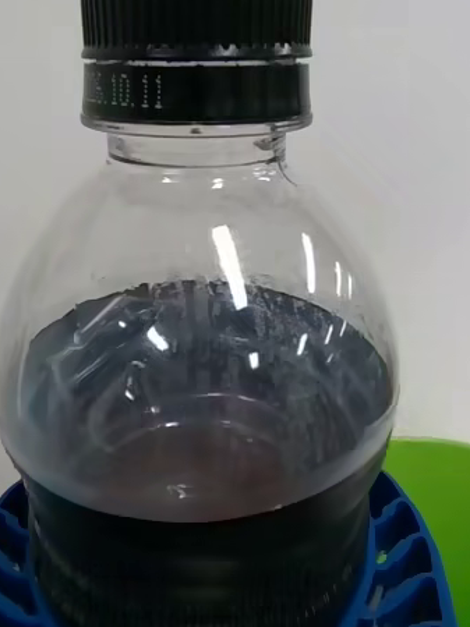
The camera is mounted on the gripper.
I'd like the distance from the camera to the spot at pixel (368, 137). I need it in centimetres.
Maybe 36.6 cm.
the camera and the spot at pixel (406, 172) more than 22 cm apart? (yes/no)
yes
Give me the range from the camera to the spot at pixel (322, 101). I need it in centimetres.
Somewhere near 33.6 cm.
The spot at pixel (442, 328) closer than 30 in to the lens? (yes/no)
yes
